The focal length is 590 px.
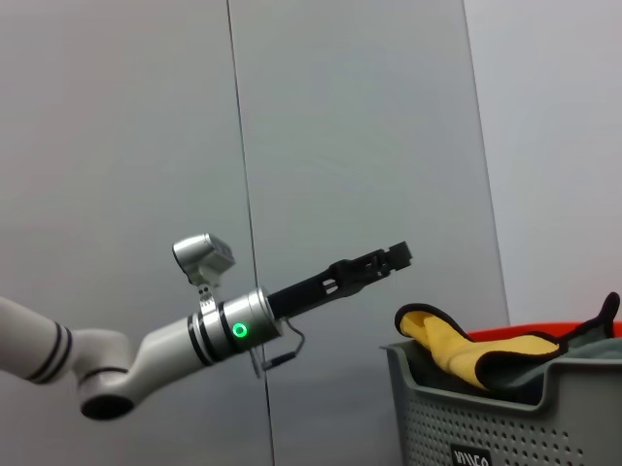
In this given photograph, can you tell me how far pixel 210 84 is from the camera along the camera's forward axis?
0.812 meters

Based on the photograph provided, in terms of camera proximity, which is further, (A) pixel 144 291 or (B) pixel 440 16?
(B) pixel 440 16

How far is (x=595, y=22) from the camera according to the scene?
71.5cm

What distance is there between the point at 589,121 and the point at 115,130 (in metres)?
0.600

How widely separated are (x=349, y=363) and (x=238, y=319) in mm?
305

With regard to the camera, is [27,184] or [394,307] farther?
[394,307]

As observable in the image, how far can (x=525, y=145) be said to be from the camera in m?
0.849

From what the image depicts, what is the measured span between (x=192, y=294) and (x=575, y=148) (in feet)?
1.741

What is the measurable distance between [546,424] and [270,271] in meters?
0.455

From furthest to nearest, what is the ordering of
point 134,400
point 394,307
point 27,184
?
point 394,307
point 27,184
point 134,400

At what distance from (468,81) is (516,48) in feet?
0.335

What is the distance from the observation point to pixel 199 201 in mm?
795

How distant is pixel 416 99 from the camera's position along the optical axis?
0.907m

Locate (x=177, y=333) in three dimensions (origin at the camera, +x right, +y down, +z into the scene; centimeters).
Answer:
(-13.7, 9.7, 58.0)

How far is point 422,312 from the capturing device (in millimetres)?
663

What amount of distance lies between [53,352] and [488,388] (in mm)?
387

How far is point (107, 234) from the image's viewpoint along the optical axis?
0.757 m

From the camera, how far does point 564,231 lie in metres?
0.788

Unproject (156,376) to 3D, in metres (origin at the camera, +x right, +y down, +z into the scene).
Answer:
(-0.155, 0.137, 0.572)

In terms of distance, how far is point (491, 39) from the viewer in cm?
90.4

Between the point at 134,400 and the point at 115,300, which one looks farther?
the point at 115,300

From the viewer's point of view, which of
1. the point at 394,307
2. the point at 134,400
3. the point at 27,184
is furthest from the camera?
the point at 394,307

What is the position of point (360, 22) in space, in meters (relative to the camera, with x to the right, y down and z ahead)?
(0.064, -0.317, 0.885)
